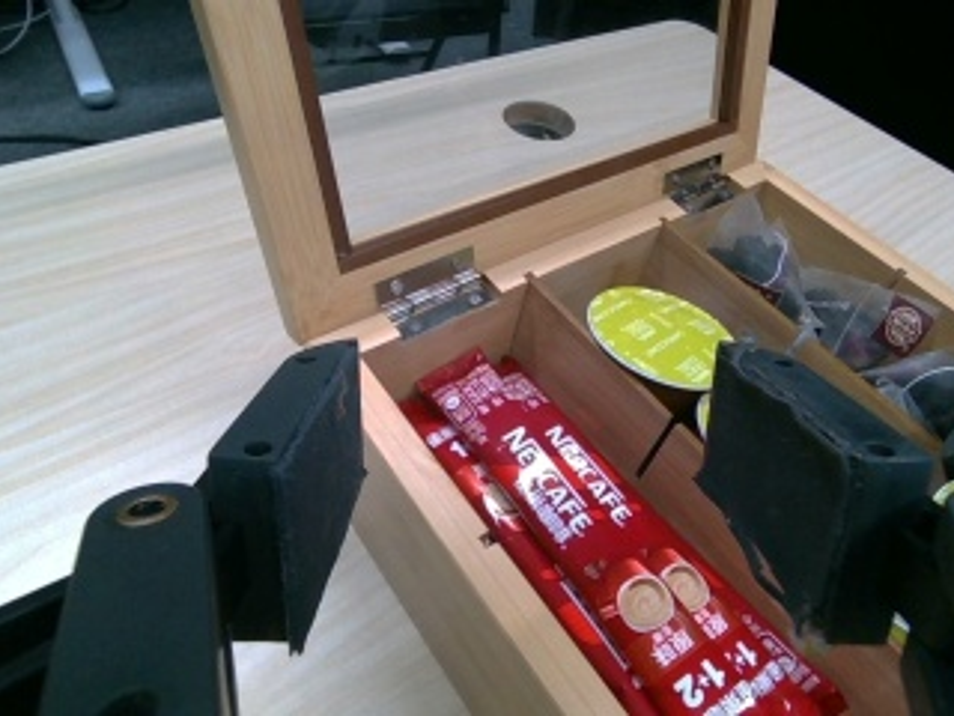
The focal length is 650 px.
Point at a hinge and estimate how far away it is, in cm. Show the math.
Pixel: (442, 290)
Edge pixels: (423, 267), (446, 319)
Span in the image = sqrt((446 - 423)**2 + (319 - 267)**2) = 57 px
Real span ~ 1.9 cm
Depth = focal length * real span / span in the image = 650 * 1.9 / 57 = 21.7 cm
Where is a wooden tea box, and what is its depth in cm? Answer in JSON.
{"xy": [475, 183], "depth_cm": 22.1}
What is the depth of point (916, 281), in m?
0.253
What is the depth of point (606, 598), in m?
0.174
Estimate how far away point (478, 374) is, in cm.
22.1
